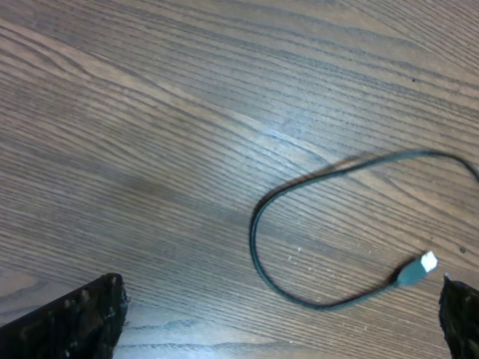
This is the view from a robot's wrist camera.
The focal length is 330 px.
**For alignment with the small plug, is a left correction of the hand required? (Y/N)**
N

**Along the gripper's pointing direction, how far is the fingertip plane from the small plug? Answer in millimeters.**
160

